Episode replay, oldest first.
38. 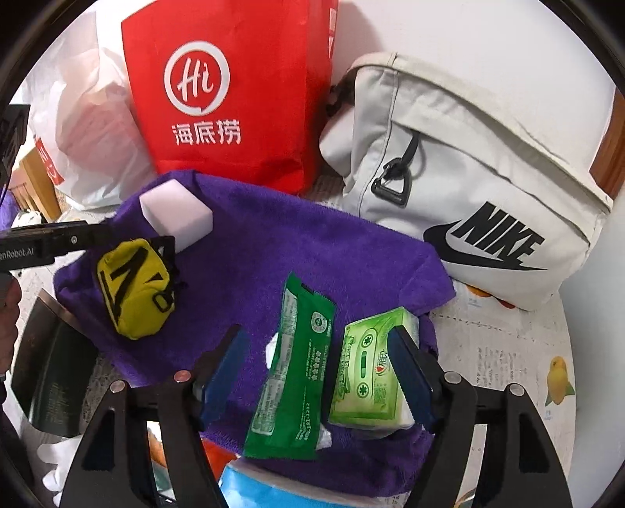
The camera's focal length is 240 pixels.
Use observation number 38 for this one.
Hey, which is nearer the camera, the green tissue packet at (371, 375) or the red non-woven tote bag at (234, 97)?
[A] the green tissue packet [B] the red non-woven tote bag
[A]
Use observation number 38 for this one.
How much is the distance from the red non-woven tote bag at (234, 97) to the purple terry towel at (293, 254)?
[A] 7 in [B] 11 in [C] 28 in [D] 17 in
[A]
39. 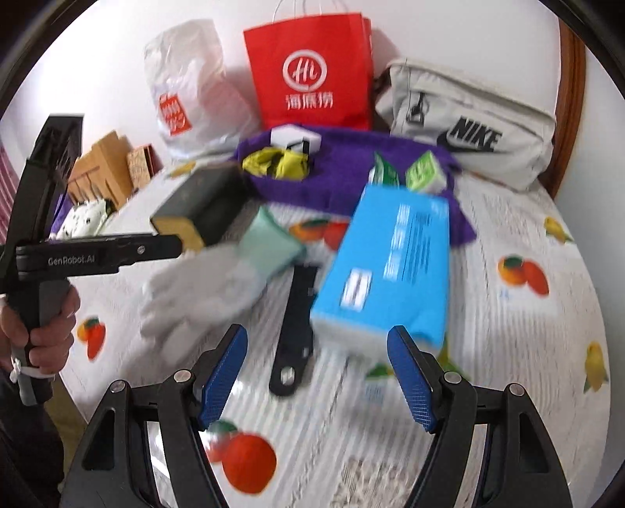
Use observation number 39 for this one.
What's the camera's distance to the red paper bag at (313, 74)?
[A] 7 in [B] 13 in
[B]
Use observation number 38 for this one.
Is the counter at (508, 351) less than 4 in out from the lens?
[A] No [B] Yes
[A]
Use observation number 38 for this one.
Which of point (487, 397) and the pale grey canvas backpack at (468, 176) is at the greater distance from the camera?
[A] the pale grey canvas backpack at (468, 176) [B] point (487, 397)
[A]
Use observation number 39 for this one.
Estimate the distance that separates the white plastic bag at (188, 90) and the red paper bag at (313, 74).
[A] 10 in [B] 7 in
[A]
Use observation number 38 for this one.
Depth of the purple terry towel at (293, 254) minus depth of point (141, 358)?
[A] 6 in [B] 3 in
[B]
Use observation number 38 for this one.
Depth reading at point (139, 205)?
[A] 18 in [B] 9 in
[B]
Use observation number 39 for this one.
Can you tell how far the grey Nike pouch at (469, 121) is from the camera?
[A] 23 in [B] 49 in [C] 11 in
[C]
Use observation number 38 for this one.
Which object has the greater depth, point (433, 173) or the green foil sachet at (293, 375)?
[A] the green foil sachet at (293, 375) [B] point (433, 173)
[B]
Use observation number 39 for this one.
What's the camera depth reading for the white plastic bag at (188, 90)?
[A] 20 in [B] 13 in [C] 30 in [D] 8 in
[B]
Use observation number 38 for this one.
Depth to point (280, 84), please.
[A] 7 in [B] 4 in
[A]
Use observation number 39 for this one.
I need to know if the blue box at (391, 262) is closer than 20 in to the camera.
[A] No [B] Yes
[B]
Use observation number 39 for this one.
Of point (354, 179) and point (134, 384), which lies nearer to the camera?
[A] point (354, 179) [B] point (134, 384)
[B]
